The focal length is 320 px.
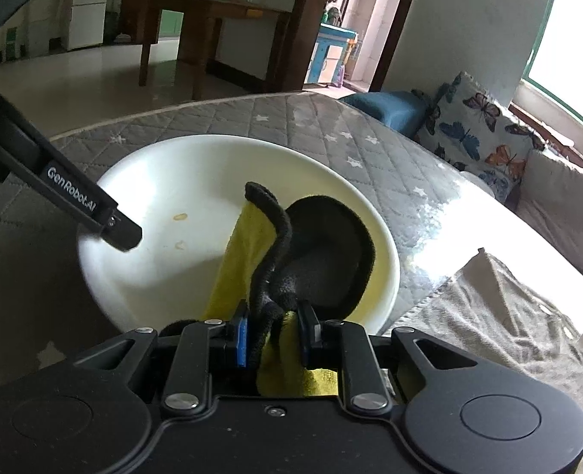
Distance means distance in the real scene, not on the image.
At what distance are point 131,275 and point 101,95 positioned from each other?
7.963 feet

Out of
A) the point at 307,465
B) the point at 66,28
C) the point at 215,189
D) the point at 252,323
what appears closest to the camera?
the point at 307,465

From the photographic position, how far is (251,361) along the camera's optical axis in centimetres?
10.5

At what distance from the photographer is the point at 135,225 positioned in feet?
0.595

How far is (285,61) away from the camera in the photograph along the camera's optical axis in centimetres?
216.2

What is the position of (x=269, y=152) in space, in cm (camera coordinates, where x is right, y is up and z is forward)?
(-2.1, 8.2, 30.4)

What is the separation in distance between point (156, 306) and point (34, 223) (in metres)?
0.141

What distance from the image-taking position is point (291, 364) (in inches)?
4.05

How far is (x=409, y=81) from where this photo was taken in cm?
168.1

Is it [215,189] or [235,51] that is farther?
[235,51]

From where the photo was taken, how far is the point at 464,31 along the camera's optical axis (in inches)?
52.88

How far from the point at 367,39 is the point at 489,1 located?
2547 millimetres

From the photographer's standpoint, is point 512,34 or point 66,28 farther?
point 66,28

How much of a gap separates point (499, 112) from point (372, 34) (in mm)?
2895

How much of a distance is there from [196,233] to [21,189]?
19.0cm

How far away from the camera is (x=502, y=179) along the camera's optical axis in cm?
134.6

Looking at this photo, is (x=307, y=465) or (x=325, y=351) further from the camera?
(x=325, y=351)

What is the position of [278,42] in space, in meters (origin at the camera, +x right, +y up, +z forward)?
(-0.083, 1.462, 2.109)

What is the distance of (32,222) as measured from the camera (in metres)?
0.206

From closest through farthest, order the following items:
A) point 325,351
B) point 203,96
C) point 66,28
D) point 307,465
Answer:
point 307,465
point 325,351
point 203,96
point 66,28

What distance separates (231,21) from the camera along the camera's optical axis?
2253 millimetres

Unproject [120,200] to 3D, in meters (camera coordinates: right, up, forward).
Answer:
(-0.123, 0.026, 0.208)

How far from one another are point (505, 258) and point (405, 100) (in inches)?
51.14
